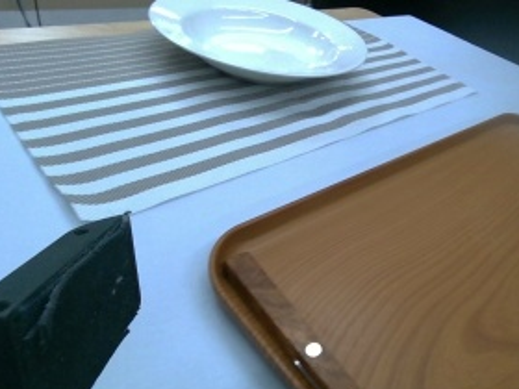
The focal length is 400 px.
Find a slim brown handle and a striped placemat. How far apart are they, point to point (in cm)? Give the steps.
Slim brown handle: at (334, 386), depth ~ 15.8 cm
Striped placemat: at (141, 126), depth ~ 29.0 cm
Gap across the image ~ 18.3 cm
Depth gap = 29.0 - 15.8 = 13.2 cm
Straight-line distance = sqrt(gap across the image**2 + depth gap**2) = sqrt(18.3**2 + 13.2**2) = 22.6 cm
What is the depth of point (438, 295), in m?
0.219
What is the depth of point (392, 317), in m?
0.202
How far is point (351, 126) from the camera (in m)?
0.347
